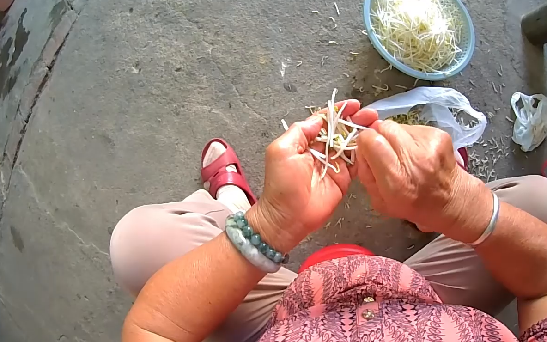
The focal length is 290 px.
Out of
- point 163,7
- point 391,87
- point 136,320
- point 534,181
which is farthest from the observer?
point 163,7

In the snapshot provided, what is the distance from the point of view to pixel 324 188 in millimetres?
268

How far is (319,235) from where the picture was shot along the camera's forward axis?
28.01 inches

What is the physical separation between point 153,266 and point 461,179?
32.4 centimetres

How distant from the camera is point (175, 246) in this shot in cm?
30.4

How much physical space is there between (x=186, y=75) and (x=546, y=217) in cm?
85.2

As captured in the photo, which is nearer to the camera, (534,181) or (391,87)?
(534,181)

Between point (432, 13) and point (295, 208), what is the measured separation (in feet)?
1.91

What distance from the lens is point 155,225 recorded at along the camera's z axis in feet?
1.00

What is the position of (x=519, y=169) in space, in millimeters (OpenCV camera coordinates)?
(742, -5, 617)

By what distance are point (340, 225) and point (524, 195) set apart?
1.565 feet

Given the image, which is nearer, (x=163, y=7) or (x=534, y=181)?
(x=534, y=181)

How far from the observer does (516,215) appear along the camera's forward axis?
0.20 m

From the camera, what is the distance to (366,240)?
693mm

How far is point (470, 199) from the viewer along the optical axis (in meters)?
0.21

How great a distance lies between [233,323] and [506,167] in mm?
823

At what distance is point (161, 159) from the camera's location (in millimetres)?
777

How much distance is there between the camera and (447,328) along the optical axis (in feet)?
0.65

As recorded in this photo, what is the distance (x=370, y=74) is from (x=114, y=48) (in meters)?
0.81

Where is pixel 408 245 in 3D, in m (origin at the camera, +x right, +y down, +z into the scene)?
(0.359, 0.201, 0.680)

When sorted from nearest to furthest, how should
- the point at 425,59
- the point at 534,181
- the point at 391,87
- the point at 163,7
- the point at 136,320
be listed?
the point at 136,320
the point at 534,181
the point at 425,59
the point at 391,87
the point at 163,7

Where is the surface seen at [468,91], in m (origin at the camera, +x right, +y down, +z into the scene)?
(0.538, -0.223, 0.630)
